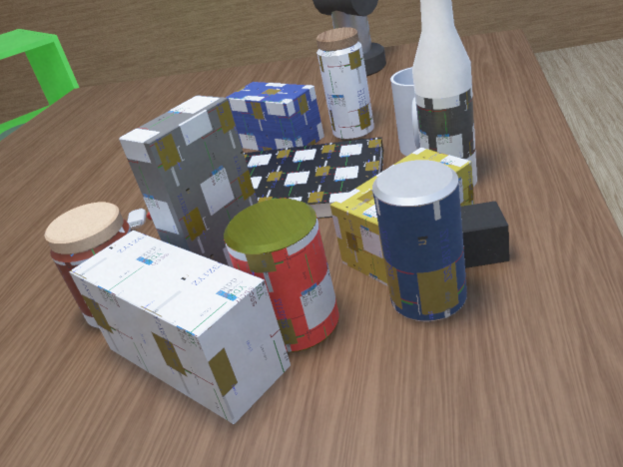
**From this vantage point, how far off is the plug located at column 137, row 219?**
28 in

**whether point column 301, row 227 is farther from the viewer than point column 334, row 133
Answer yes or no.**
No

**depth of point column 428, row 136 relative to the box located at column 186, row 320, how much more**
8 in

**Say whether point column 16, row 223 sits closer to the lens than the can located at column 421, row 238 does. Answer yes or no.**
No

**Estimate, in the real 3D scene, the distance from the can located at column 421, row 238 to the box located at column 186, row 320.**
7 in

